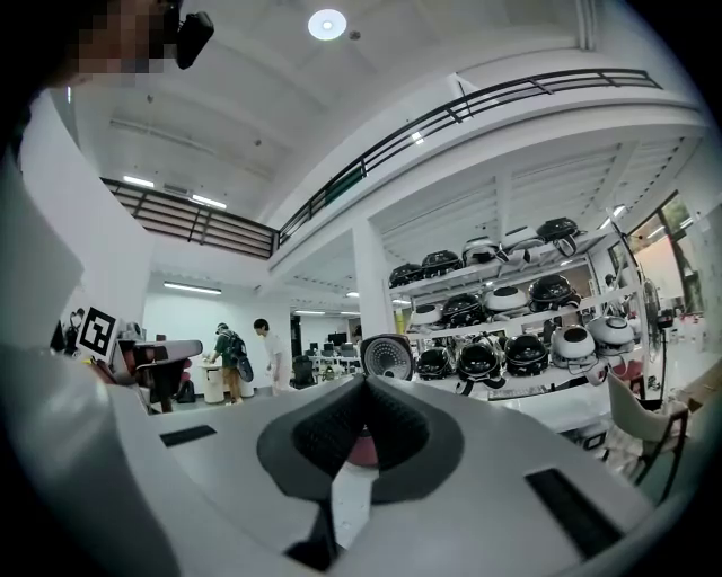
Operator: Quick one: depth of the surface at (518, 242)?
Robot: The camera sees the surface at (518, 242) at a depth of 0.91 meters.
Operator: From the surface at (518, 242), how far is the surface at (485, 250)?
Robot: The segment joining the surface at (518, 242) and the surface at (485, 250) has a length of 0.24 meters.
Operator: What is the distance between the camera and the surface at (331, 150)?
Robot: In camera coordinates, the surface at (331, 150) has a depth of 2.92 meters.
